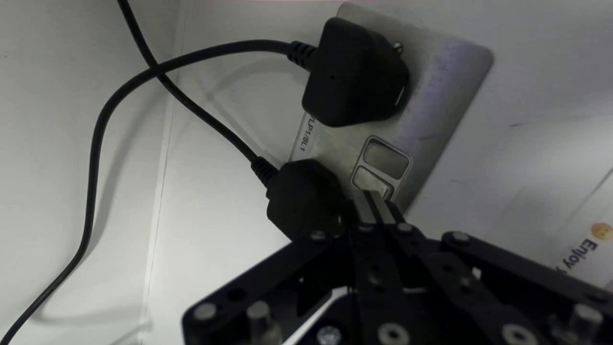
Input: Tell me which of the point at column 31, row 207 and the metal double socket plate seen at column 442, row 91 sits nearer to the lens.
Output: the metal double socket plate seen at column 442, row 91
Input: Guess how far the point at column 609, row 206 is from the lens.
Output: 11.9 cm
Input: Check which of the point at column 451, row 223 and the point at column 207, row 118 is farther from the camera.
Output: the point at column 207, row 118
